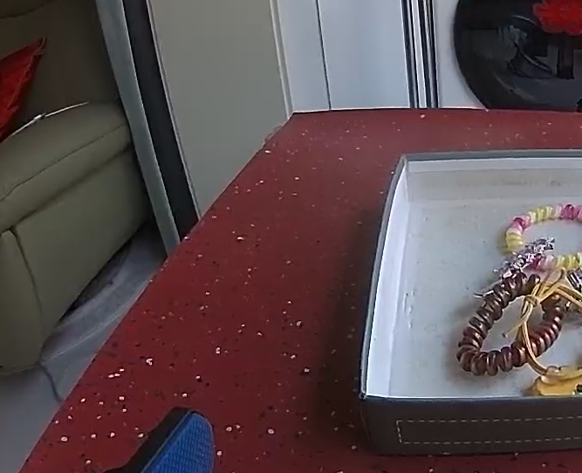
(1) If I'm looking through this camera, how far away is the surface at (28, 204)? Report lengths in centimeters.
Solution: 88.1
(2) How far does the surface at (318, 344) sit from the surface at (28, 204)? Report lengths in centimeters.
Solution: 78.8
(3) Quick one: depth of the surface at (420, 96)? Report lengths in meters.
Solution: 1.015
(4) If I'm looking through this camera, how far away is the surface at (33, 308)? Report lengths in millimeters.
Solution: 947
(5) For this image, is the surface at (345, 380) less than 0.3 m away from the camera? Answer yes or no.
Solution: Yes
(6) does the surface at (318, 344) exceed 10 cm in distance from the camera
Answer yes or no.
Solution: Yes
